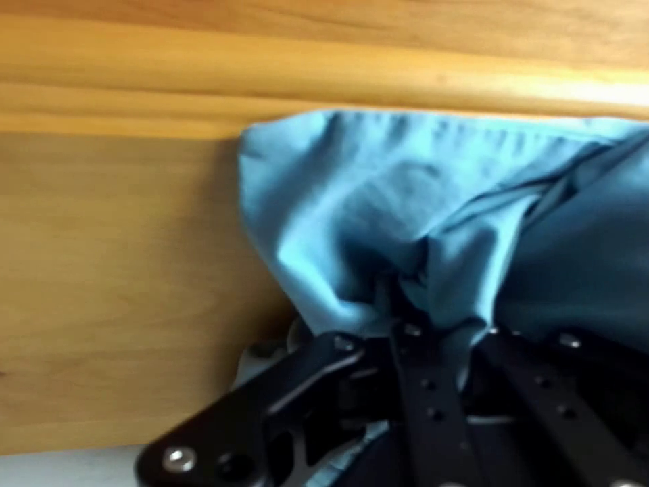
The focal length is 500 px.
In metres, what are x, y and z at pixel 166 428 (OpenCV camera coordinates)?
(-0.081, 0.095, 0.255)

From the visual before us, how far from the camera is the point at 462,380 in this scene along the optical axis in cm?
12.0

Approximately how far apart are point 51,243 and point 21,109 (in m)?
0.042

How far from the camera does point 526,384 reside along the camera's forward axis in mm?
96

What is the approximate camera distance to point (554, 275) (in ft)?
0.420

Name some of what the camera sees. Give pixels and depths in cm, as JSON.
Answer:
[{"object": "blue cloth", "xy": [367, 182], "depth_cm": 12.2}]

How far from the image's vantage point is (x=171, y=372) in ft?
0.681

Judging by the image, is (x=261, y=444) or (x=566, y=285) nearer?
(x=261, y=444)

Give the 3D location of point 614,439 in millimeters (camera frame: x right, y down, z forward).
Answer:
(47, 32, 78)

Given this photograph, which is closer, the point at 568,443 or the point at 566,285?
the point at 568,443

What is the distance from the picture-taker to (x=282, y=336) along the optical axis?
0.194m

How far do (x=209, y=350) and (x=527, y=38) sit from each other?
0.521ft

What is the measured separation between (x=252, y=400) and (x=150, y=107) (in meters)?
0.068

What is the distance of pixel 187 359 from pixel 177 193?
0.093 m

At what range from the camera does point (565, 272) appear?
0.414 ft

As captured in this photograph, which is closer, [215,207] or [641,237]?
[641,237]

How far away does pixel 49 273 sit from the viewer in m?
0.149

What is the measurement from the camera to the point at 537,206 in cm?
12.5
